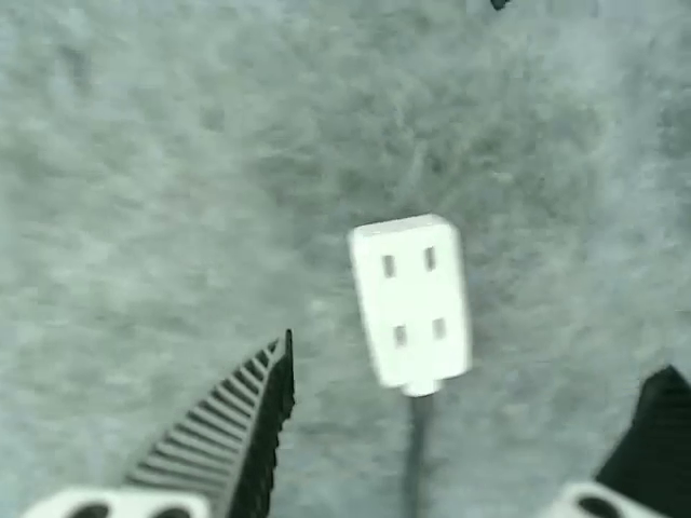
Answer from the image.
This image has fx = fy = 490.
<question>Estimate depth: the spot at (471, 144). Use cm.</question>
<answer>~12.8 cm.</answer>
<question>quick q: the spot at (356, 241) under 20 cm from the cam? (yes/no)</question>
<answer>Yes.</answer>
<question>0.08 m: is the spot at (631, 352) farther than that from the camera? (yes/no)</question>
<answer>Yes.</answer>
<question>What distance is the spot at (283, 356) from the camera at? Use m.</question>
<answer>~0.114 m.</answer>
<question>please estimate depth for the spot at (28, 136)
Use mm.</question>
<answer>~123 mm.</answer>
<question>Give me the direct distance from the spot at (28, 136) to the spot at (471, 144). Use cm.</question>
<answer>~11.2 cm.</answer>
